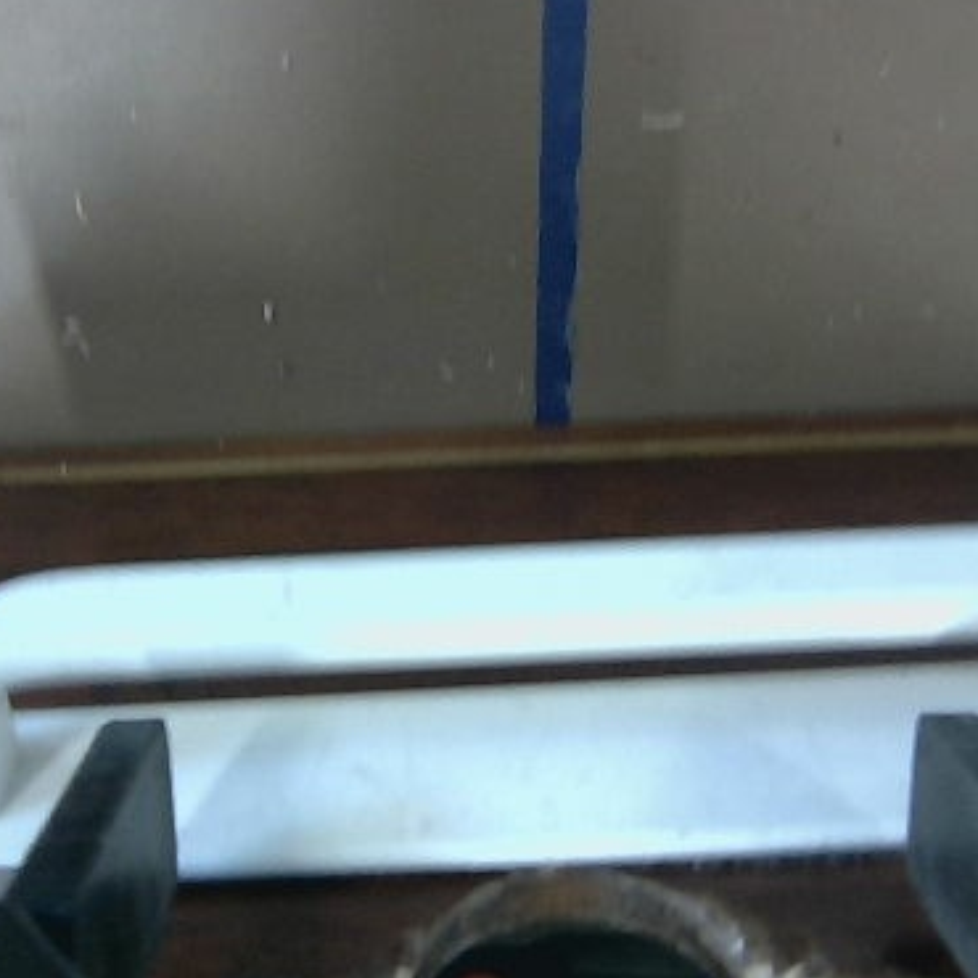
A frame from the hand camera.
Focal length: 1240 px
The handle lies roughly 2.2 inches from the fingertips.
